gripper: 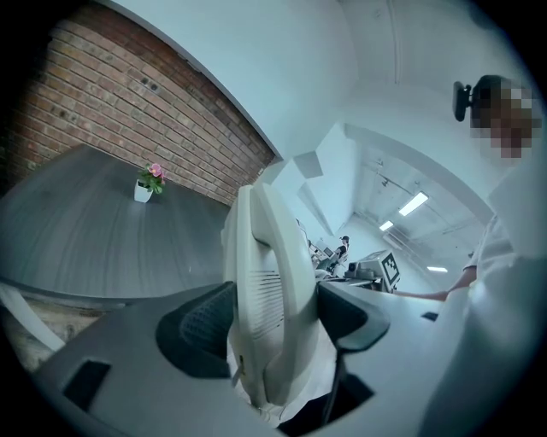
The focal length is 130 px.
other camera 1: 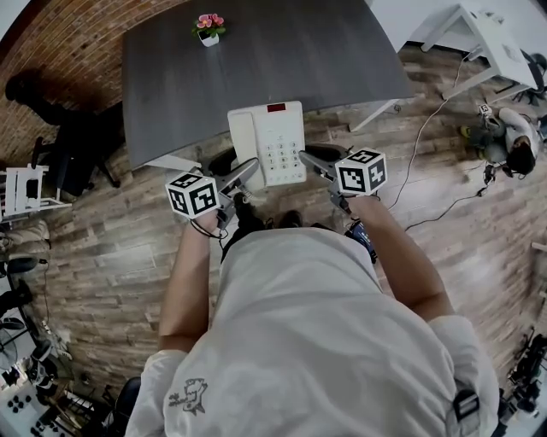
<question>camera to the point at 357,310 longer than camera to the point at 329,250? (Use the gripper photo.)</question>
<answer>No</answer>
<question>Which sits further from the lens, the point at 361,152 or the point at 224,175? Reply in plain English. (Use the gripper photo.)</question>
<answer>Between the point at 224,175 and the point at 361,152, the more distant from the lens is the point at 361,152.</answer>
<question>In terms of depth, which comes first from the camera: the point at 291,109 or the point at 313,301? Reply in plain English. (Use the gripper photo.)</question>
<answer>In the comparison between the point at 291,109 and the point at 313,301, the closer to the camera is the point at 313,301.</answer>
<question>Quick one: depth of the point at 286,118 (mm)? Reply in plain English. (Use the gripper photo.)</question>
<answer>The camera depth at the point at 286,118 is 871mm.</answer>
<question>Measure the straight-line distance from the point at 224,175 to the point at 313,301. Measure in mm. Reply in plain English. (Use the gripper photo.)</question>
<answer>A string stretched from the point at 224,175 to the point at 313,301 would measure 1097mm.</answer>
